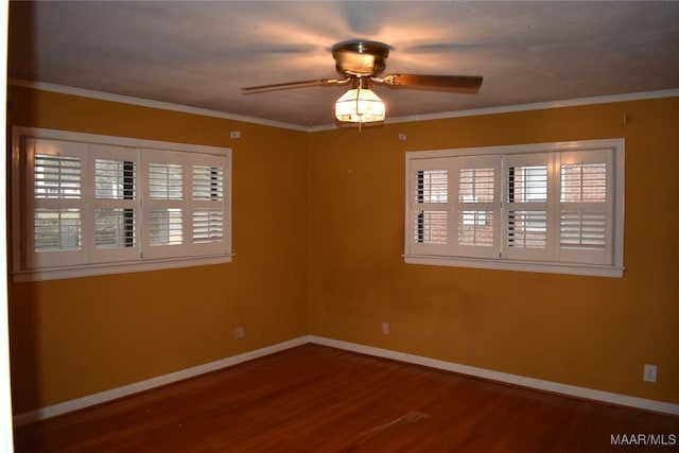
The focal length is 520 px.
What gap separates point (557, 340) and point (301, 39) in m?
3.26

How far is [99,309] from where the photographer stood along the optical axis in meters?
4.14

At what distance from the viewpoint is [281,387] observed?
457cm

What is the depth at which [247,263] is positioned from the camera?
5336mm

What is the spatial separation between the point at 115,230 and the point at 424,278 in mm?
2854

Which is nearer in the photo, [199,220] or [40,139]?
[40,139]

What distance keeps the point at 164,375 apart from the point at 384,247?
2429 millimetres

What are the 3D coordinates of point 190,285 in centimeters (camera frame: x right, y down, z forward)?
(-137, 55, 481)

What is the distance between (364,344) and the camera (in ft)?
18.4

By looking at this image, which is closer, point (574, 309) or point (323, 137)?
point (574, 309)

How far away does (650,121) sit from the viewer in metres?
4.00

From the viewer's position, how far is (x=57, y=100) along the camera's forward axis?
3.87m

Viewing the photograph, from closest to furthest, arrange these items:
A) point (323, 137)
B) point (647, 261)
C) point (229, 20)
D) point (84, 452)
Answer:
point (229, 20) → point (84, 452) → point (647, 261) → point (323, 137)

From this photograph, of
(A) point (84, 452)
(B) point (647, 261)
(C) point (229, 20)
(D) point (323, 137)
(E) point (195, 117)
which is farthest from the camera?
(D) point (323, 137)

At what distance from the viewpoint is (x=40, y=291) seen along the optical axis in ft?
12.4

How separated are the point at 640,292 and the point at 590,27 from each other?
7.80ft

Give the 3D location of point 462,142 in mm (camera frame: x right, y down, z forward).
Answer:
(1151, -787, 4906)

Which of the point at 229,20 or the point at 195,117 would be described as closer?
the point at 229,20

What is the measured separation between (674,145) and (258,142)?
3.67m

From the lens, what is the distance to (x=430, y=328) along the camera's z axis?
5.12m

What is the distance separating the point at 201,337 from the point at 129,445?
4.86 feet

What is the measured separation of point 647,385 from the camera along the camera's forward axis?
4.05 m

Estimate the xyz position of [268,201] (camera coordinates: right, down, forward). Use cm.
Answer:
(-75, -27, 555)
